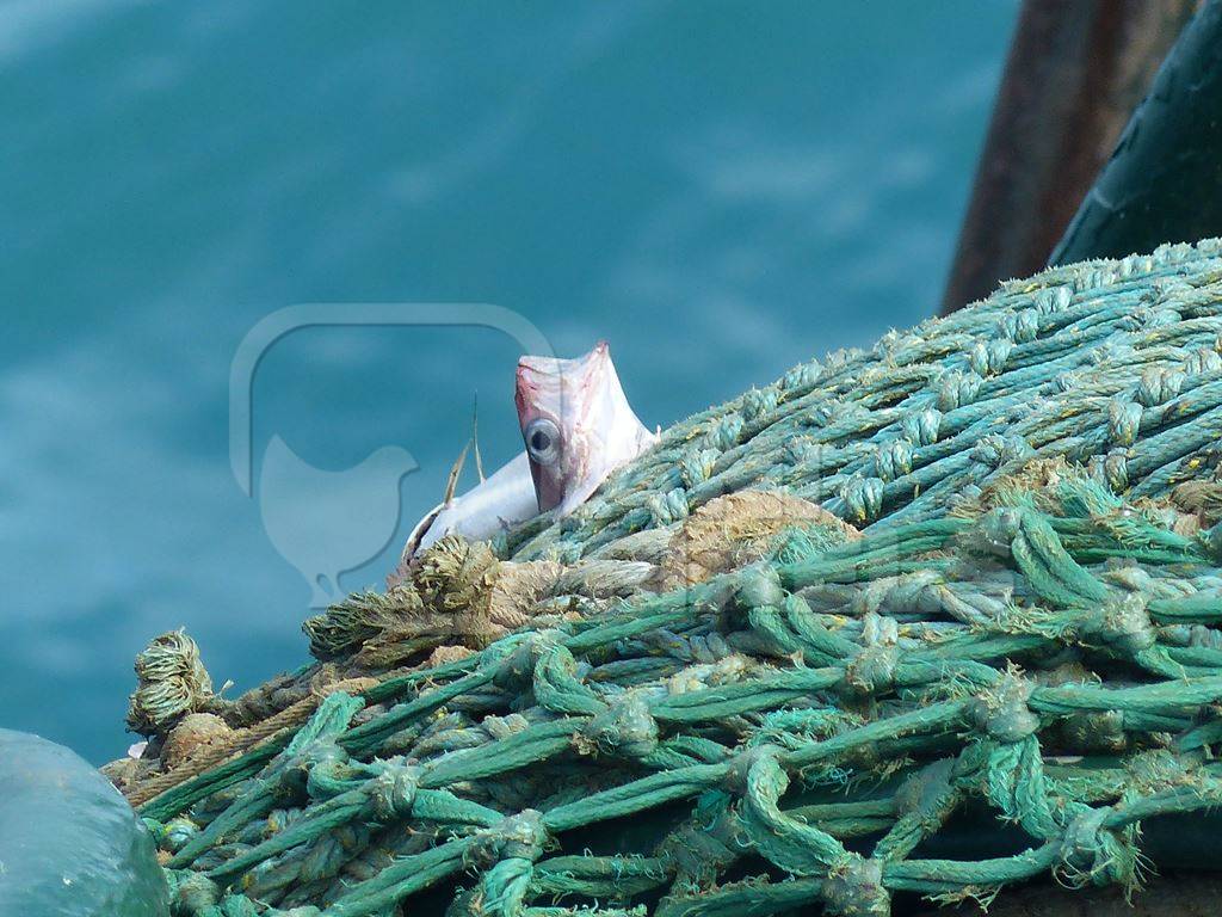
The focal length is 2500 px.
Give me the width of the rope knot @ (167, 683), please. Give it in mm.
74 millimetres
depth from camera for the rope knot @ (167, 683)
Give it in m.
2.332 metres
